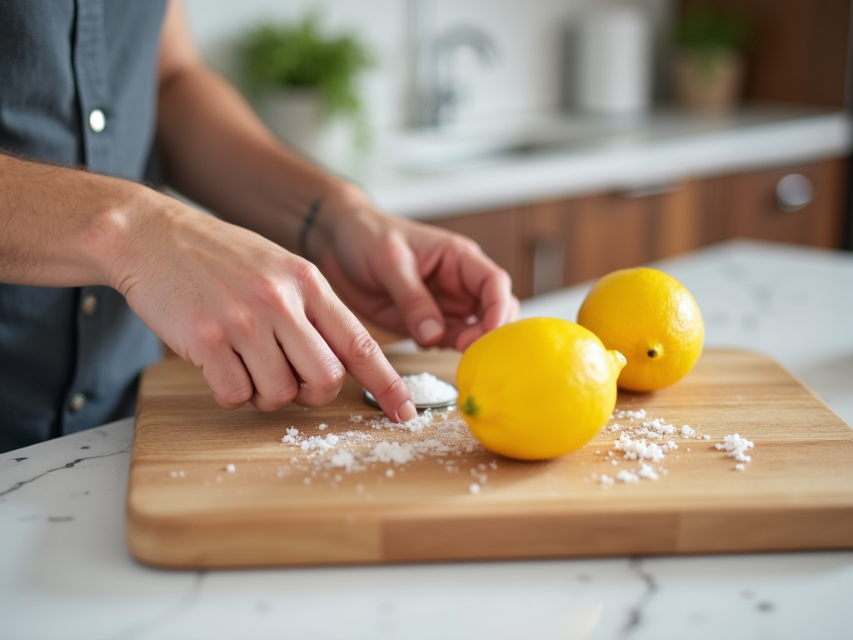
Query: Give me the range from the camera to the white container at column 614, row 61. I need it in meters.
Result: 2.176 m
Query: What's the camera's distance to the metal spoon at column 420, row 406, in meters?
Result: 0.839 m
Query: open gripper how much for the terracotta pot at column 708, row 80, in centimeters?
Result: 11.7 cm
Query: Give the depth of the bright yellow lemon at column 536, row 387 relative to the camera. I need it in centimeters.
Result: 73.6 cm
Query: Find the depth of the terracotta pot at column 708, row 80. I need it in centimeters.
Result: 224.7 cm
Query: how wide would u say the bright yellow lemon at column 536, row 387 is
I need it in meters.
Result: 0.076 m
